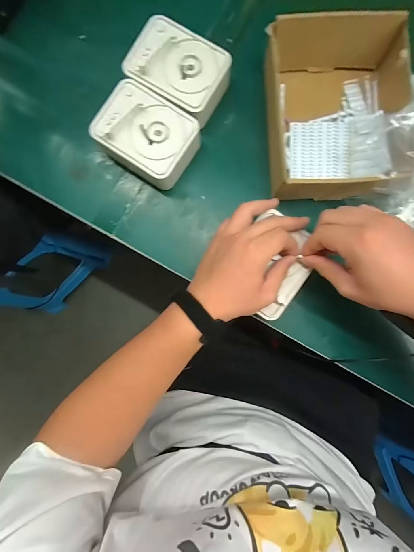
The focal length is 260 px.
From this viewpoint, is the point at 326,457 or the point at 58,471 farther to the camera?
the point at 326,457

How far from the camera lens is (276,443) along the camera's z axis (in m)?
0.354

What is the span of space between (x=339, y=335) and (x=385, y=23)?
41.3 centimetres

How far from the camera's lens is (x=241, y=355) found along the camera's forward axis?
1.601 feet

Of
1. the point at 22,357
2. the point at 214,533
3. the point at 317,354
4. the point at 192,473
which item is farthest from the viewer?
the point at 22,357

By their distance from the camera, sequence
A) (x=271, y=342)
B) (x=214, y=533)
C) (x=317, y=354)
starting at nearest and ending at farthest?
(x=214, y=533), (x=317, y=354), (x=271, y=342)

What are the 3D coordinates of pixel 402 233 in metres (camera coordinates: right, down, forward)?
(0.181, -0.039, 0.240)

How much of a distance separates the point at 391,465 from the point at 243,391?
2.806 feet

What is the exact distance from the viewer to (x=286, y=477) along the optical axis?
309 millimetres

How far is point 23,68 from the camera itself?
0.432 meters

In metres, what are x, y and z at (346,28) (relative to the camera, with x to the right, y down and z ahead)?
(0.185, -0.329, 0.344)

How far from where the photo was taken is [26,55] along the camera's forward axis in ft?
1.409

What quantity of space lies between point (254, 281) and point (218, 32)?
15.36 inches

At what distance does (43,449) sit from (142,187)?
13.44 inches

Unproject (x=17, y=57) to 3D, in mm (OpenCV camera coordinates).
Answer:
(-312, -360, 426)

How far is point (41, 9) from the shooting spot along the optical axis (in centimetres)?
40.3

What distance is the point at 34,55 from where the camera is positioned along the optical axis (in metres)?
0.432

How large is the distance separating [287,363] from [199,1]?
0.603 meters

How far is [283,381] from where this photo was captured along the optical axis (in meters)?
0.464

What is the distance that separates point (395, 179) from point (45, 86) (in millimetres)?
551

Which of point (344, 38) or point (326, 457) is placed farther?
point (326, 457)

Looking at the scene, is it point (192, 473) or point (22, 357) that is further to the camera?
point (22, 357)

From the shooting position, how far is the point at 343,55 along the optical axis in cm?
36.8
